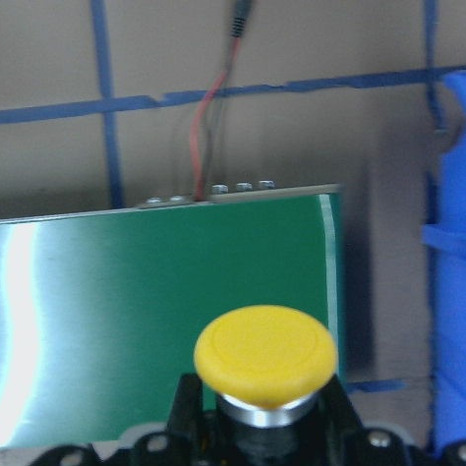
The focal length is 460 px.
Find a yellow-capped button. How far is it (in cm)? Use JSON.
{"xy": [265, 356], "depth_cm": 12.7}
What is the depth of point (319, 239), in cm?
28.0
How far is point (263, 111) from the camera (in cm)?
33.7
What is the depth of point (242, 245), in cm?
28.1
